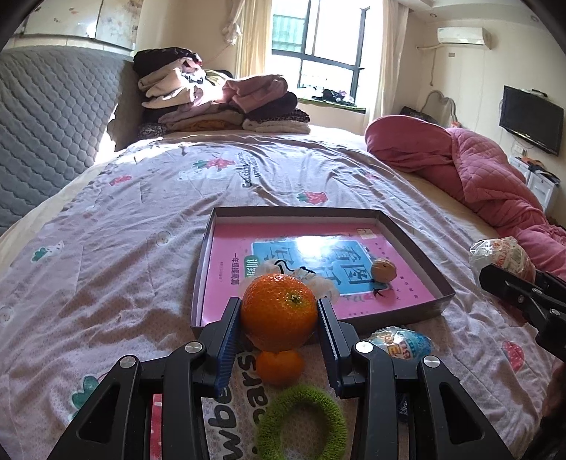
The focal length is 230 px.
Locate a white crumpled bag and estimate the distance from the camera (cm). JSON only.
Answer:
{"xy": [322, 285], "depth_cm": 19.2}

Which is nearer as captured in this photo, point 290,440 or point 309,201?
point 290,440

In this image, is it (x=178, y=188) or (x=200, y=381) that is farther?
(x=178, y=188)

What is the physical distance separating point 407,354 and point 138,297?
10.78 inches

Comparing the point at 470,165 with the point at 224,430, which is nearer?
the point at 224,430

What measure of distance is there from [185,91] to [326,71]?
9.333 feet

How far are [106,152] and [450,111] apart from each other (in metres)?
3.602

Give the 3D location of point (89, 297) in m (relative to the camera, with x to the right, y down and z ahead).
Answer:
(-0.234, 0.076, 0.192)

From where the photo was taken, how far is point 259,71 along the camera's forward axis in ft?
6.901

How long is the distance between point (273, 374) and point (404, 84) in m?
3.572

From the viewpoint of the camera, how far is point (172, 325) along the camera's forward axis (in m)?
0.196

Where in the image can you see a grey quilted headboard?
[41, 113]

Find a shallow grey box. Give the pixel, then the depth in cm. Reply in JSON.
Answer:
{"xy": [322, 262], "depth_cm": 30.4}

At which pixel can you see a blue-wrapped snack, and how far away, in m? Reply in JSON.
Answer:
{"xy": [400, 342], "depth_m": 0.142}

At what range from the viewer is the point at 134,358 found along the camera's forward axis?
5.8cm

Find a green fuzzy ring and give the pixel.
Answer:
(302, 429)

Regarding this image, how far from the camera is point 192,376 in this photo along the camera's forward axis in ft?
0.193

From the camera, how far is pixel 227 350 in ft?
0.249

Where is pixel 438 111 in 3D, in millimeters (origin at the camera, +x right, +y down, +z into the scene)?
(2298, -1813, 2471)

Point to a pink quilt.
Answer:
(481, 176)

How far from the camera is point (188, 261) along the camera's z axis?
280 millimetres

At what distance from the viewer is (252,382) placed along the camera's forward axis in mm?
158

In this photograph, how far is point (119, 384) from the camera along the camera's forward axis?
4.6 cm
